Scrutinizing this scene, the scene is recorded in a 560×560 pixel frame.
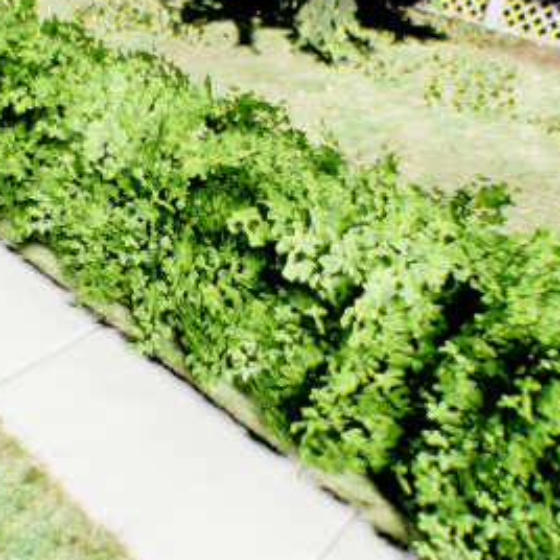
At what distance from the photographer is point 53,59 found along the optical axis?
518 cm

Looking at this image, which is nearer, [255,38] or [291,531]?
[291,531]

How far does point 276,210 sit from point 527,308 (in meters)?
1.29

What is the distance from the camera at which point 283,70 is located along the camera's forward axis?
10386 mm

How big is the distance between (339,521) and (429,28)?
37.6 feet

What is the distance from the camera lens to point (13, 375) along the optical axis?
4.44 meters

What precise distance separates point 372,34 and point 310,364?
10009 mm

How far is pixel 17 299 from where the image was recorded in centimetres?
503

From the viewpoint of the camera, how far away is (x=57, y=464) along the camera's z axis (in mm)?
3964

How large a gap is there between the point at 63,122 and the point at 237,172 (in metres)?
1.56

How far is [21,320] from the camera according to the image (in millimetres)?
4863

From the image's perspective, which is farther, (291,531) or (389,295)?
(291,531)

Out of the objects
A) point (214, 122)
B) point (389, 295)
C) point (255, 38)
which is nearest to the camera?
point (389, 295)

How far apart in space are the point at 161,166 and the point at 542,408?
93.3 inches

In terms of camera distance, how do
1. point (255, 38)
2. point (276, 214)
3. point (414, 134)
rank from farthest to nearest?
point (255, 38)
point (414, 134)
point (276, 214)

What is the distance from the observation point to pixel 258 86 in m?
9.67

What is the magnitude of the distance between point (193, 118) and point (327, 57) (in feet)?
24.6

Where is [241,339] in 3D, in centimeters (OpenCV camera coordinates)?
(-27, 36, 423)

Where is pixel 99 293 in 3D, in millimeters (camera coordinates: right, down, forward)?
(-1418, 97, 5027)

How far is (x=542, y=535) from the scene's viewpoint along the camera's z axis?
3535mm

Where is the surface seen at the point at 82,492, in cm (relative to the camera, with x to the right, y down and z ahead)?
(-118, 124, 386)

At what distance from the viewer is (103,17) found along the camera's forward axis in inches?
446

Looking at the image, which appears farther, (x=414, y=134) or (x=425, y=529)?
(x=414, y=134)
